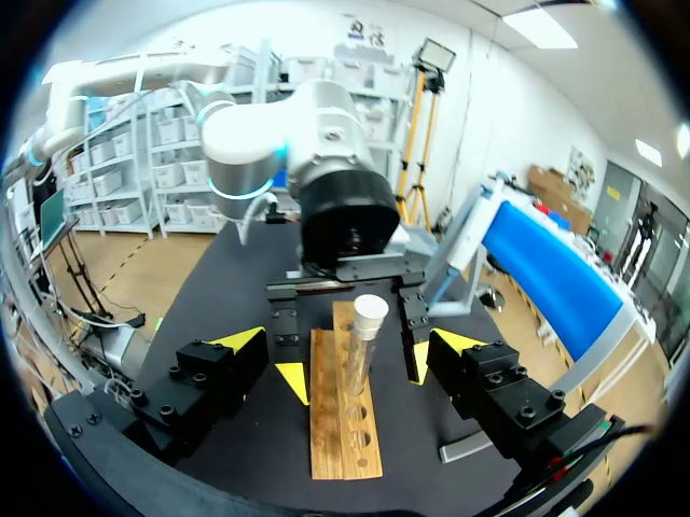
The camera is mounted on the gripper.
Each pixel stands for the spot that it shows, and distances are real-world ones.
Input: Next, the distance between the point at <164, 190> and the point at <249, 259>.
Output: approximately 76.5in
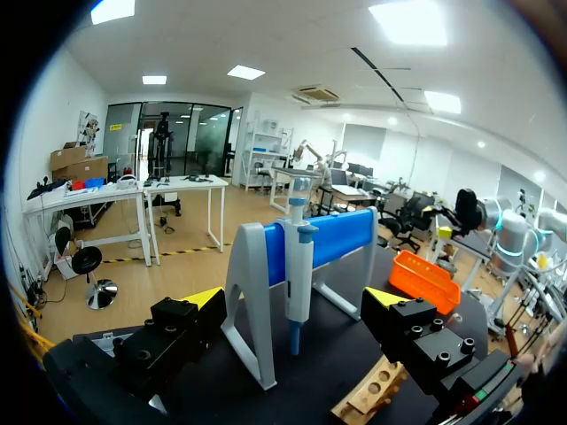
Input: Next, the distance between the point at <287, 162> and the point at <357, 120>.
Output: approximately 101.8in
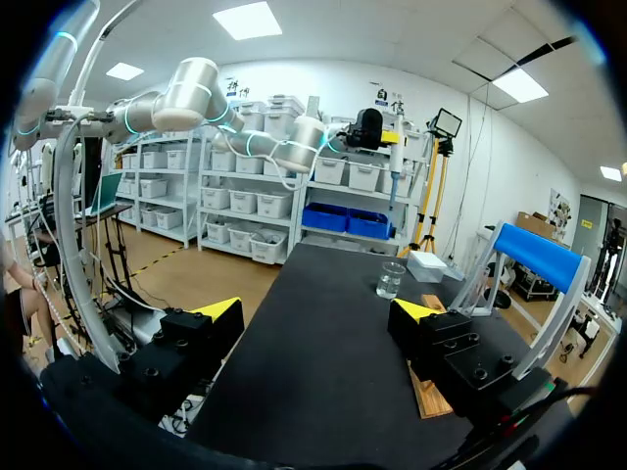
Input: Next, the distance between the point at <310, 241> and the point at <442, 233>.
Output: approximately 67.4in
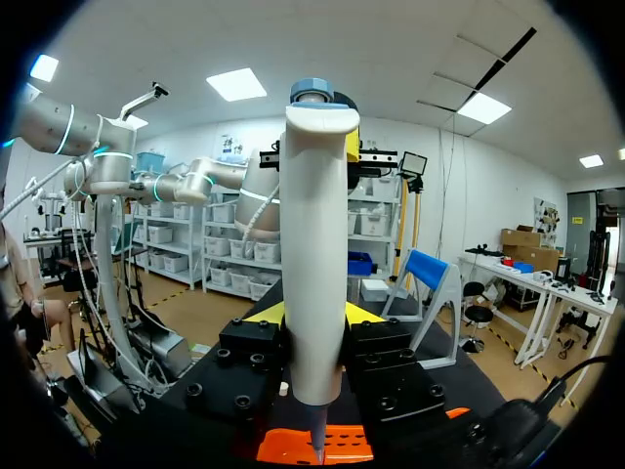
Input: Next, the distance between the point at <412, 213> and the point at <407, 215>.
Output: approximately 3.1in
